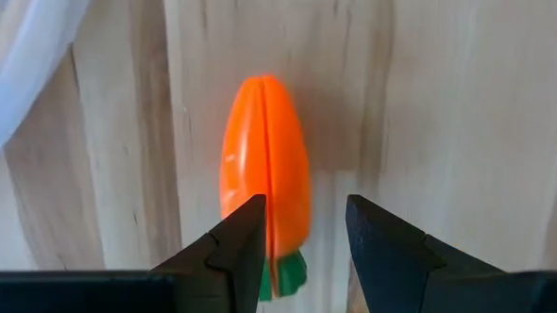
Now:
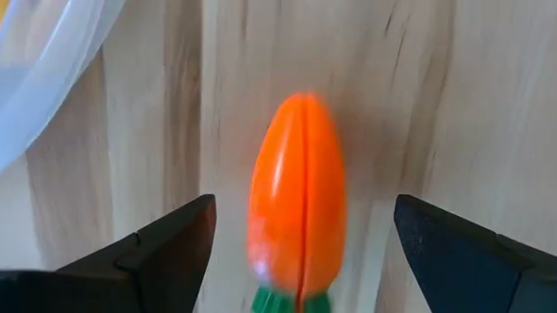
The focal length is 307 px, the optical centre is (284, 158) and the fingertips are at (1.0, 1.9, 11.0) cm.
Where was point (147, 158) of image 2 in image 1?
[125, 148]
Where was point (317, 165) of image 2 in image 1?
[277, 141]
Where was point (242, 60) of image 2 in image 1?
[205, 47]
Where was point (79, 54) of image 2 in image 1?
[48, 51]
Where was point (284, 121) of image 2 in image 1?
[246, 99]
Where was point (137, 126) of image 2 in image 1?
[112, 117]
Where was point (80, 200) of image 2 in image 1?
[64, 195]
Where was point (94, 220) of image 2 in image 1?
[79, 212]
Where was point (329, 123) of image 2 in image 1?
[288, 100]
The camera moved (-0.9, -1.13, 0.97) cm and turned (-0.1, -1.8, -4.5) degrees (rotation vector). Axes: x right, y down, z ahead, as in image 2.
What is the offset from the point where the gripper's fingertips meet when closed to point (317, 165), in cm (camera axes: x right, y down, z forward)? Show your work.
Same point in image 1: (277, 141)
Lens distortion: small
With the camera's turn undone = (277, 141) rotated by (0.1, 1.8, 4.5) degrees = (288, 140)
Parallax in x = 288 − 317 = -29 px
Pixels from centre = 288 − 284 = 4 px
Depth = (focal length × move right − pixels from centre × move ahead) / parallax = (307 × (-0.9) − 4 × 0.97) / (-29) = (-276.3 − 3.88) / (-29) = -280.18 / (-29) = 9.7 cm
Right of the camera = (x − centre x) × depth / focal length = (317 − 284) × 9.7 / 307 = 1.0 cm
Down from the camera = (y − centre y) × depth / focal length = (165 − 158) × 9.7 / 307 = 0.2 cm
Offset = (right, down, depth) − fingertips = (1.0, 0.2, 9.7) − (1.0, 1.9, 11.0) = (0.0, -1.7, -1.3) cm
Is that point where the fingertips would close? no
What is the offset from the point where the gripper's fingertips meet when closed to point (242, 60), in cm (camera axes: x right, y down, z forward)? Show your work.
Same point in image 1: (205, 47)
Lens distortion: small
With the camera's turn undone = (205, 47) rotated by (0.1, 1.8, 4.5) degrees = (224, 42)
Parallax in x = 224 − 242 = -18 px
Pixels from centre = 224 − 284 = -60 px
Depth = (focal length × move right − pixels from centre × move ahead) / parallax = (307 × (-0.9) − (-60) × 0.97) / (-18) = (-276.3 − (-58.2)) / (-18) = -218.1 / (-18) = 12.1 cm
Right of the camera = (x − centre x) × depth / focal length = (242 − 284) × 12.1 / 307 = -1.7 cm
Down from the camera = (y − centre y) × depth / focal length = (60 − 158) × 12.1 / 307 = -3.9 cm
Offset = (right, down, depth) − fingertips = (-1.7, -3.9, 12.1) − (1.0, 1.9, 11.0) = (-2.7, -5.8, 1.1) cm
Is that point where the fingertips would close? no
